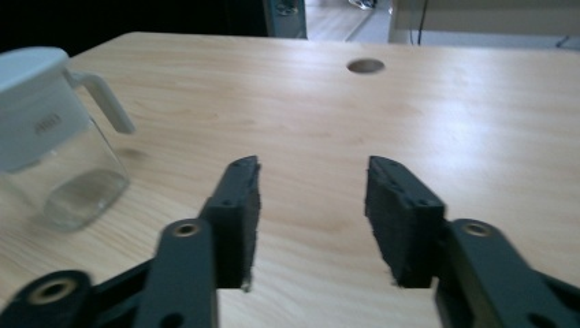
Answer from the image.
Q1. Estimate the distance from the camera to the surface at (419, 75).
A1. 14.0 inches

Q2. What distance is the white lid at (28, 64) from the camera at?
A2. 7.6 inches

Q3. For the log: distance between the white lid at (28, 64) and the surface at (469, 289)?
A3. 10.4 inches

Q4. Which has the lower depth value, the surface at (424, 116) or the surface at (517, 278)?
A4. The surface at (517, 278)

